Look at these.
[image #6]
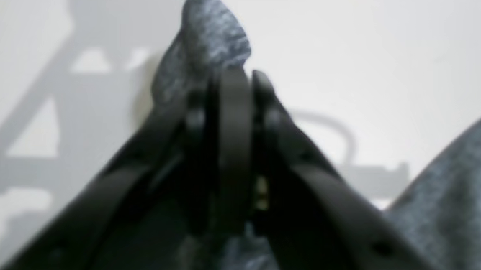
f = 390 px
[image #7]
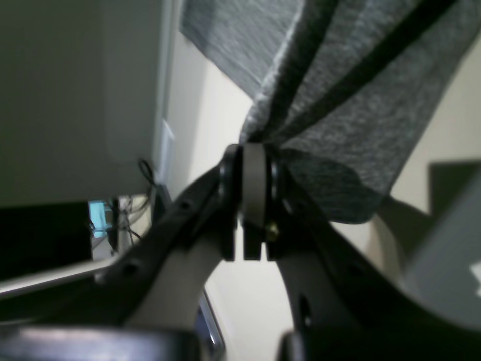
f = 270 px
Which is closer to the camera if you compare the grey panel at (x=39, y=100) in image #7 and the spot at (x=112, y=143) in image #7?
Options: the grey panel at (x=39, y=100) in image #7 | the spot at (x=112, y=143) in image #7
the grey panel at (x=39, y=100) in image #7
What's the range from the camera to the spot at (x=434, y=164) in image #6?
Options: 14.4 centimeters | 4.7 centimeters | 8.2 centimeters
14.4 centimeters
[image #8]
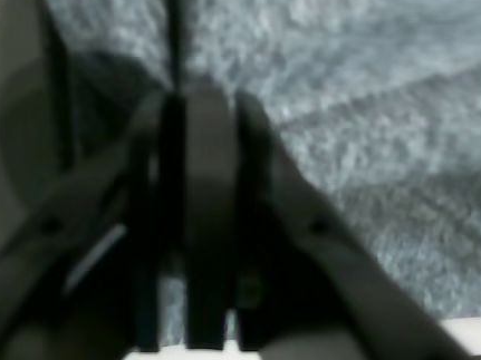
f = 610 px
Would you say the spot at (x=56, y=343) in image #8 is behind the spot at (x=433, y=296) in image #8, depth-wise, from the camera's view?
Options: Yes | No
No
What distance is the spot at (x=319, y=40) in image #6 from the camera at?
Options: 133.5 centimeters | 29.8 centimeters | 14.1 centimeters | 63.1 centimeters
14.1 centimeters
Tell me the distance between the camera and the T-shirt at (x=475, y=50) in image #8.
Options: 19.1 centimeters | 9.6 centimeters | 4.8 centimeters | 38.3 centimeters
19.1 centimeters
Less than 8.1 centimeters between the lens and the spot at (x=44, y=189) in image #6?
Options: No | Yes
No
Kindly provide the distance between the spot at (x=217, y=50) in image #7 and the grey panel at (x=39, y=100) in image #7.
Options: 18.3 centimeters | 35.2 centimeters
35.2 centimeters
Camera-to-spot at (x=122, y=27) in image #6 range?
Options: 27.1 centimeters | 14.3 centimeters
14.3 centimeters
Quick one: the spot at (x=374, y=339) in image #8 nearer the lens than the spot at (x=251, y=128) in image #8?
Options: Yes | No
Yes
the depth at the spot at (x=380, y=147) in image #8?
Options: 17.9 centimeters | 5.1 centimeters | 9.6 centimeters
17.9 centimeters
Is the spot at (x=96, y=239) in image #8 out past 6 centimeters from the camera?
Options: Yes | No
Yes
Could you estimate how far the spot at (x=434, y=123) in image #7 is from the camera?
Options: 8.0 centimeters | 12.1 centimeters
12.1 centimeters
